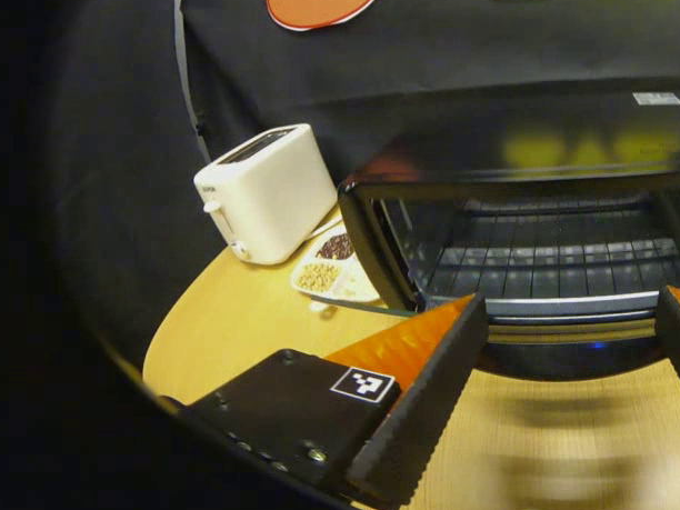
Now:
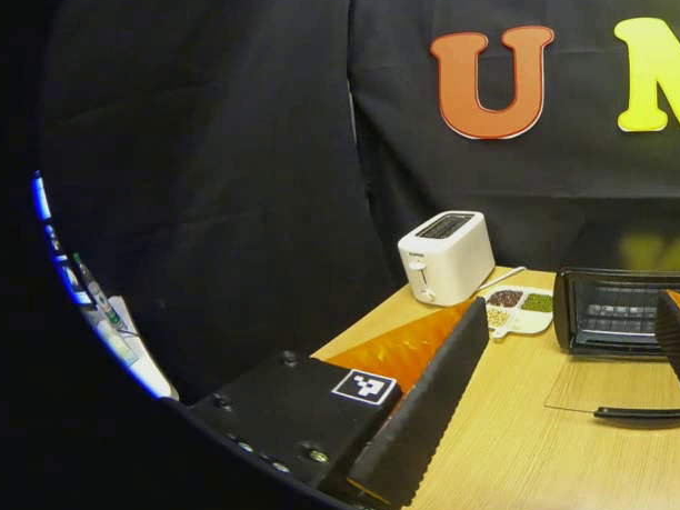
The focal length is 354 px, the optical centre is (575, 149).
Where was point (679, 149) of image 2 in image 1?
[576, 16]
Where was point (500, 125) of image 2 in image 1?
[334, 6]
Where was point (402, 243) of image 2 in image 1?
[199, 177]
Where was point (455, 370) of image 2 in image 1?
on the gripper
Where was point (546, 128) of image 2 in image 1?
[391, 2]
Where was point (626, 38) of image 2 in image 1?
out of view
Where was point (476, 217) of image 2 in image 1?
[296, 131]
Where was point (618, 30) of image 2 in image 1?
out of view
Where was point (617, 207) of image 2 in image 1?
[490, 100]
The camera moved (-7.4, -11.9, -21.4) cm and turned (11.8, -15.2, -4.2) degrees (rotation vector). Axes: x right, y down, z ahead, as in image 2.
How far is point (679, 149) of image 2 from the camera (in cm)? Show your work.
Same point in image 1: (576, 16)
Lens distortion: too large to triangulate
Depth ≈ 74.5 cm
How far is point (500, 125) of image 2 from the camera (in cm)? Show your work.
Same point in image 1: (334, 6)
Lens distortion: too large to triangulate
Depth ≈ 78.4 cm
